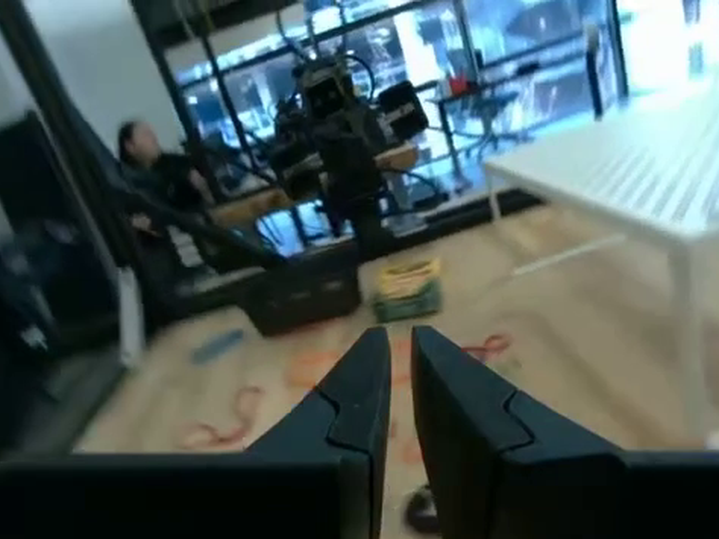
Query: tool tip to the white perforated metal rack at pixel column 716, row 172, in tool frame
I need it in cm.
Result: 19.2 to the right, 1.0 up, 18.7 forward
